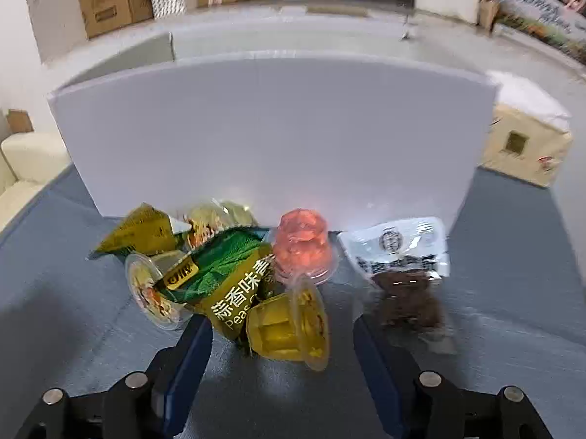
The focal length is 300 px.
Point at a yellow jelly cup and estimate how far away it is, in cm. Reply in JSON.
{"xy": [293, 326], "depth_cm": 12.3}
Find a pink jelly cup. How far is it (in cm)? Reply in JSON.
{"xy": [302, 247], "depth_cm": 16.9}
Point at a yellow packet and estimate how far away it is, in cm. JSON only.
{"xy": [143, 230], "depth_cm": 16.1}
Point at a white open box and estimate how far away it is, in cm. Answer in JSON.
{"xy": [275, 135], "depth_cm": 15.4}
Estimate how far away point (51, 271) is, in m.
0.19
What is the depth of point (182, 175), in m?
0.18
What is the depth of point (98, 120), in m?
0.16
